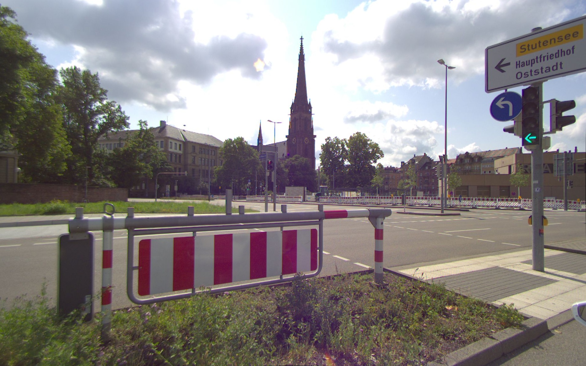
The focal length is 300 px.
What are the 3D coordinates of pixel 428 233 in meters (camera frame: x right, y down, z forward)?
(4.46, 1.55, 10.09)

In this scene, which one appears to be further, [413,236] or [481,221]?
[481,221]

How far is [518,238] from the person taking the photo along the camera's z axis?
9.53m

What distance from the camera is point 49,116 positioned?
31364 mm

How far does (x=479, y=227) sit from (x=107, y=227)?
1402cm

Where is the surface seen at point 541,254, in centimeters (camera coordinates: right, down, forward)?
(582, 157, 710)

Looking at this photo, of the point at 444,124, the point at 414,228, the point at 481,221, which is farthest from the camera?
the point at 444,124

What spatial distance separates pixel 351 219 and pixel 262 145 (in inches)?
493

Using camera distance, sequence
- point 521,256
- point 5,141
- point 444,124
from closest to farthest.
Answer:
point 521,256 < point 444,124 < point 5,141

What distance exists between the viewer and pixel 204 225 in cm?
1064

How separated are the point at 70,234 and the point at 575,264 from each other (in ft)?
41.1

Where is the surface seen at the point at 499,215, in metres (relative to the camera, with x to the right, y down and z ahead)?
(12.02, 1.72, 17.71)

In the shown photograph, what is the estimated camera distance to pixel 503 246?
8.12m

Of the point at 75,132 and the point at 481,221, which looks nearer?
the point at 481,221

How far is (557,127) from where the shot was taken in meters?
5.65

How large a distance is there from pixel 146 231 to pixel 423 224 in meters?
10.8

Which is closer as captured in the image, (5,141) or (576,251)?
(576,251)

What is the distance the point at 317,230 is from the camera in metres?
10.3

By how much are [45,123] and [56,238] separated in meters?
36.0

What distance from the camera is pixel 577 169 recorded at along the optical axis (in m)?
43.1

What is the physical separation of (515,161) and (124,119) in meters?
63.2

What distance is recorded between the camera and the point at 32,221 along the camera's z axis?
11.2 meters

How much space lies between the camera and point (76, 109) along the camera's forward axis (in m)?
50.3
